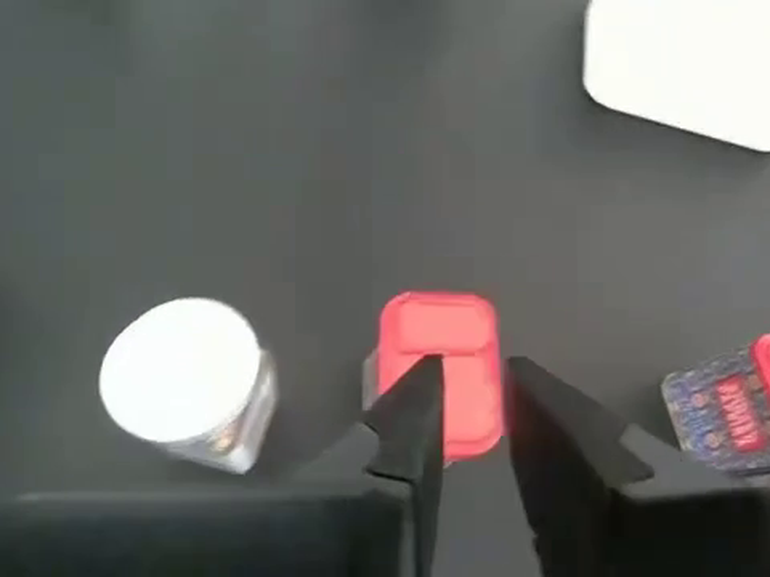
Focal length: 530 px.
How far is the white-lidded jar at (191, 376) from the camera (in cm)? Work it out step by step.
Physical size ~ 5.1 cm
Edges: (166, 449), (218, 301)
Size in pixels = sqrt((218 - 166)**2 + (449 - 301)**2) = 157 px
Depth = focal length * physical size / size in pixels = 530 * 5.1 / 157 = 17.2 cm
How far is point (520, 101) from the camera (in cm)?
39.7
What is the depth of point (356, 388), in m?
0.283
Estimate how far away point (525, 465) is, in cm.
8.9
